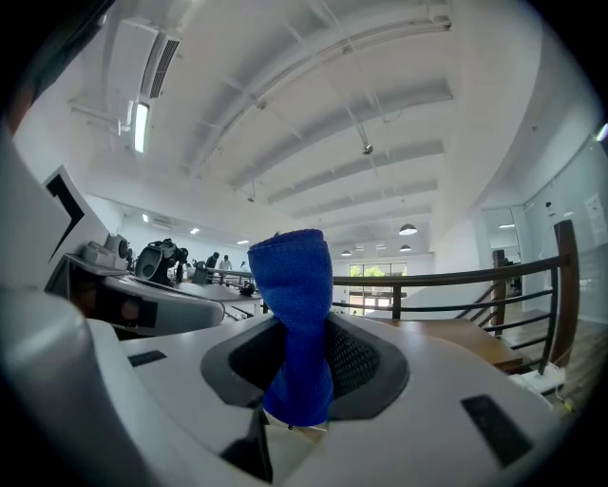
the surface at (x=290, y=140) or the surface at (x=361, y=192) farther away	the surface at (x=361, y=192)
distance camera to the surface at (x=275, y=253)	0.3ft
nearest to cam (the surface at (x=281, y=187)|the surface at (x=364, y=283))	the surface at (x=364, y=283)
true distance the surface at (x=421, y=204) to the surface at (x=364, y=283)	16.5ft
